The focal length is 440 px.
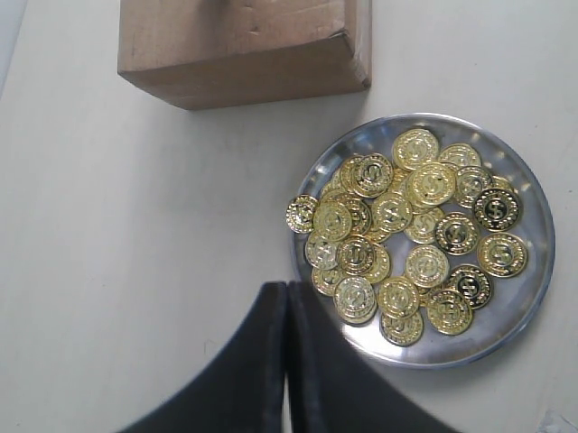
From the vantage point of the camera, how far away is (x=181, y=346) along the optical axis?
1.439ft

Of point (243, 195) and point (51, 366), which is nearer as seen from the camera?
point (243, 195)

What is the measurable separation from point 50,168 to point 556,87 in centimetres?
52.7

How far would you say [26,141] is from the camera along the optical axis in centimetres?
55.5

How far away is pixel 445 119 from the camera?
0.359 metres

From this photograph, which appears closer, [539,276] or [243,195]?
[539,276]

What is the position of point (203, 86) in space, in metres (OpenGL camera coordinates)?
(-0.073, 0.096, -0.388)

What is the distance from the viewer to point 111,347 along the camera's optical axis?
47.0 cm

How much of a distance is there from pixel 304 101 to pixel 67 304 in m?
0.345

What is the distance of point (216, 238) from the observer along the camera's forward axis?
0.438 m

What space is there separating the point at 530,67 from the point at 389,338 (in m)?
0.241

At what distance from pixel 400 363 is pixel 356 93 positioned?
0.232 m

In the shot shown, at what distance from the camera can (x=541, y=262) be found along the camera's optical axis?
12.83 inches

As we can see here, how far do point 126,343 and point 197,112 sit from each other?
0.822 feet

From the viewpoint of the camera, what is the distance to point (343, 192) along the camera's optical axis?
1.260ft

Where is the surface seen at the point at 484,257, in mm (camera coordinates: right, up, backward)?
(152, -47, -345)

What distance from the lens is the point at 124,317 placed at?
0.468m

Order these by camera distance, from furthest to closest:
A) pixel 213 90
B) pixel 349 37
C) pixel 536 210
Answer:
pixel 213 90
pixel 536 210
pixel 349 37

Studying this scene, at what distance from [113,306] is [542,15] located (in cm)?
47.9

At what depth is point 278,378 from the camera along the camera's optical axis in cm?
7.6

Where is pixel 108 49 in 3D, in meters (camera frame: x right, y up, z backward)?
(-0.207, 0.171, -0.520)

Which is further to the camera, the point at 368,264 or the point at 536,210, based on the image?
the point at 368,264

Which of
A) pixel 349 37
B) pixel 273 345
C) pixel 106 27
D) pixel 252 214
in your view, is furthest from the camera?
pixel 106 27
